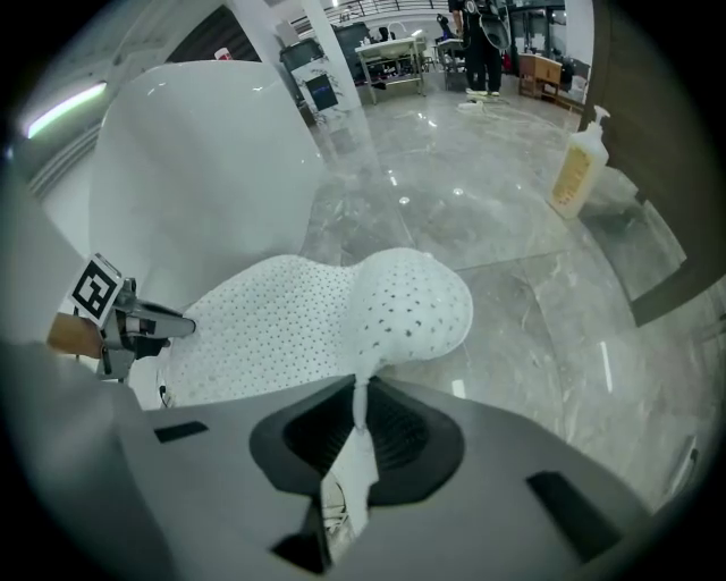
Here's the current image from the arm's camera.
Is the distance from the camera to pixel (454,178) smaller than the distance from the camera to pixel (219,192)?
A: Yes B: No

B: No

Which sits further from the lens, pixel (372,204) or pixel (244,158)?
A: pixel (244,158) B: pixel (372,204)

B: pixel (372,204)

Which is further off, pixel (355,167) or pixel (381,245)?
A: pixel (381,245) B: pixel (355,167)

B: pixel (355,167)

